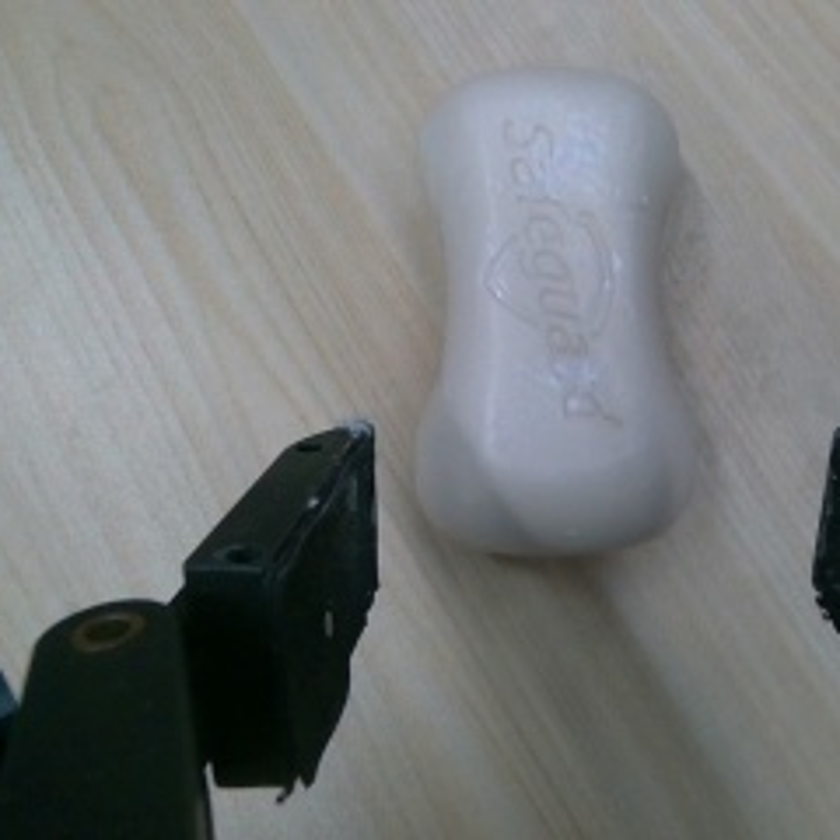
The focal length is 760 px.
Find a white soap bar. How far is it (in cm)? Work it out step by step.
Position in the image: (558, 428)
Endpoints: (556, 71), (556, 554)
Size in pixels = 554 - 71 = 483 px
True size ≈ 8.8 cm
Depth = focal length · true size / size in pixels = 760 · 8.8 / 483 = 13.8 cm
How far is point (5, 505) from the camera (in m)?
0.152
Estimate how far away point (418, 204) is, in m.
0.166
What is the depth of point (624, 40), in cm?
17.4
